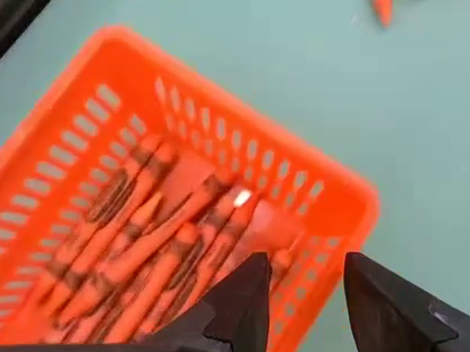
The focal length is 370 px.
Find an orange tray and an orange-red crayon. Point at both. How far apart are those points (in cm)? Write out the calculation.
Orange tray: pixel (127, 92), depth ≈ 14.1 cm
Orange-red crayon: pixel (104, 208), depth ≈ 15.6 cm
Gap in the image plane ≈ 4.8 cm
Depth gap = 15.6 − 14.1 = 1.5 cm
Distance = √(gap in the image plane² + depth gap²) = √(4.8² + 1.5²) = 5.0 cm
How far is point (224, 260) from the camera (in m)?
0.16
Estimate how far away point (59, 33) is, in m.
0.18
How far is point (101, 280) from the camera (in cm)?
15.1
